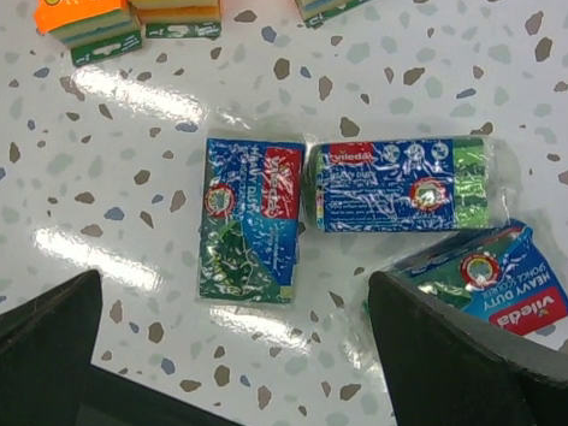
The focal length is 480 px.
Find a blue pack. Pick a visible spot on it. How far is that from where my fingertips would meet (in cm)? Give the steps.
Where the fingertips would meet: at (233, 283), depth ≈ 14.9 cm
Blue pack: at (248, 231), depth ≈ 34.8 cm
Forward = object depth − fingertip depth = 34.8 − 14.9 = 19.9 cm
Right of the fingertips ≈ 0.9 cm
Down from the fingertips ≈ -1.4 cm
Straight-line distance = √(forward² + right² + down²) = √(19.9² + 0.9² + (-1.4)²) = 20.0 cm
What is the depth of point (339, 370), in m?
0.406
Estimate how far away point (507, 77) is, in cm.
38.8
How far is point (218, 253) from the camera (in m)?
0.351
